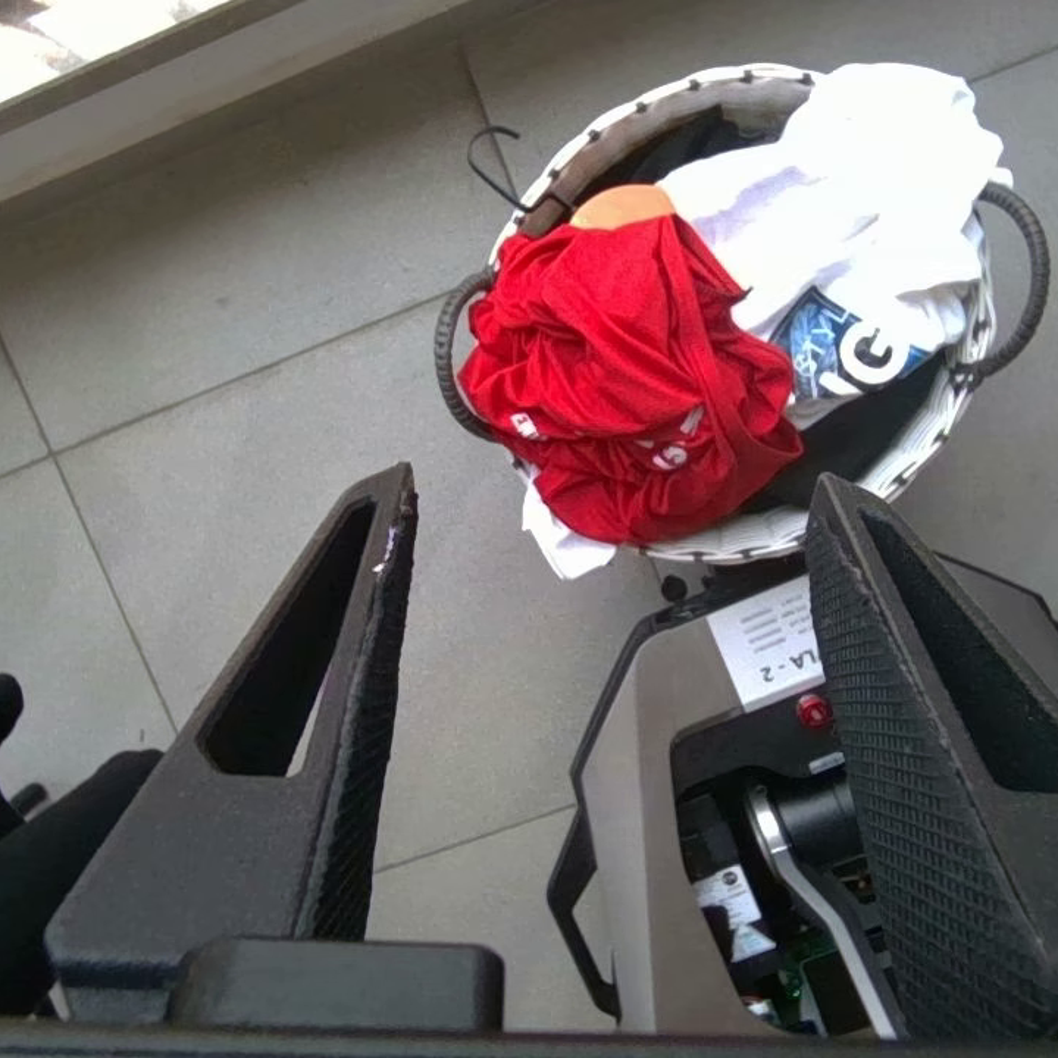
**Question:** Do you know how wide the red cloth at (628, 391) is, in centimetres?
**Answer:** Approximately 20.3 centimetres

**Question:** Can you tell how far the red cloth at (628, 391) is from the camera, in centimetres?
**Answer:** Approximately 65.5 centimetres

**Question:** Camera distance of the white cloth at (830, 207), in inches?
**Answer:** Approximately 29.1 inches

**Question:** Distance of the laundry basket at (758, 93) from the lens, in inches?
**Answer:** Approximately 29.9 inches

